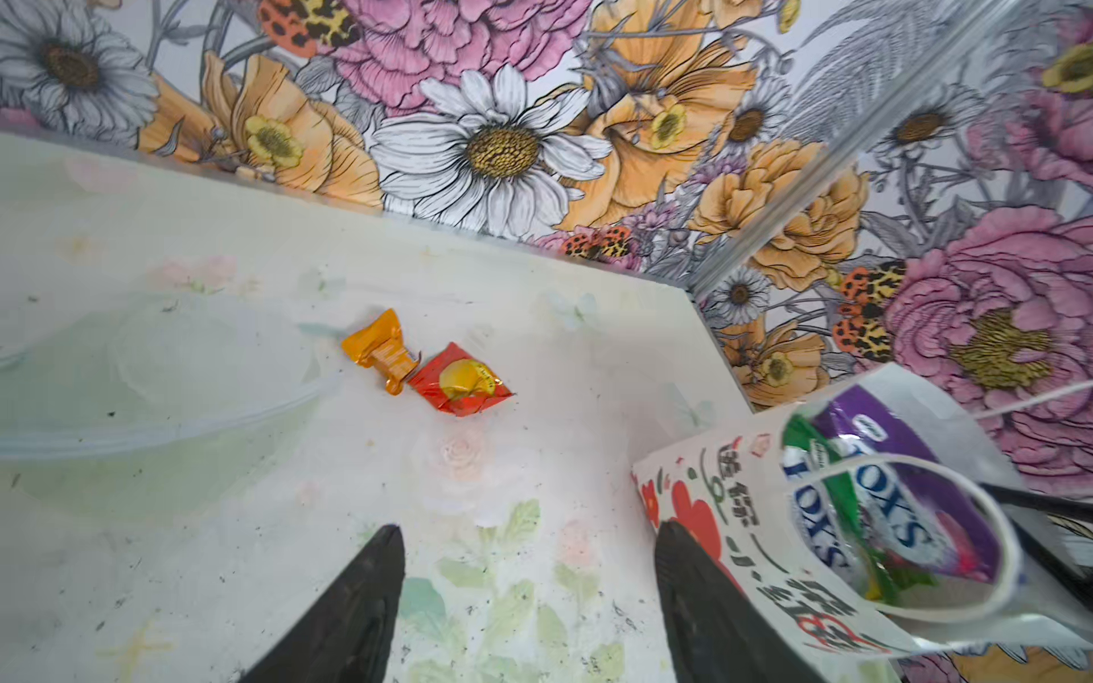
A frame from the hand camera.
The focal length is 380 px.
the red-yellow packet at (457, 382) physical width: 8.0 centimetres.
